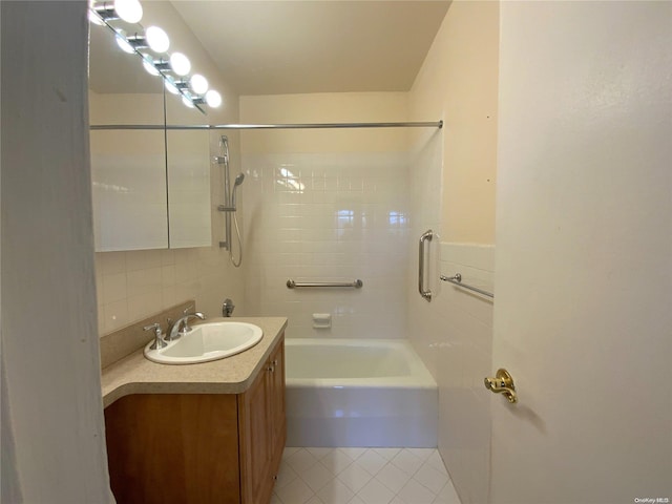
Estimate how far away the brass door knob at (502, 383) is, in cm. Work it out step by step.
Edge pixels: (495, 372), (516, 402)
Actual size ~ 8.8 cm
Size in the image = sqrt((516 - 495)**2 + (402 - 372)**2) = 37 px
Focal length ~ 260 px
Distance from the camera = focal length * actual size / size in the image = 260 * 8.8 / 37 = 61.8 cm
